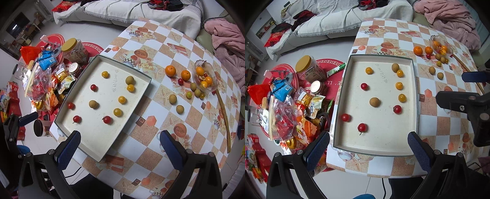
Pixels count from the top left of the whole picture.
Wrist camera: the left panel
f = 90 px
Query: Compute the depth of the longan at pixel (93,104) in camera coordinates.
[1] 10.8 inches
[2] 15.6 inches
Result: 1
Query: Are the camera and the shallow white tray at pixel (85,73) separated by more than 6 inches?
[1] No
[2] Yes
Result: 2
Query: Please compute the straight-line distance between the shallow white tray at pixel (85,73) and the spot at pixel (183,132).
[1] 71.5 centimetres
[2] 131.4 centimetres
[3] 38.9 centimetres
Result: 3
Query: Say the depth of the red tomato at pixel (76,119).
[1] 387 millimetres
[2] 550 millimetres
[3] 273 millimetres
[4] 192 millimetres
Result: 3
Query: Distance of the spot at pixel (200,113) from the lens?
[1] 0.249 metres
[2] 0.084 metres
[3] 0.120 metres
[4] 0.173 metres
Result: 1
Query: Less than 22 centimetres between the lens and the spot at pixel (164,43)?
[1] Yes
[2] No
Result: 2
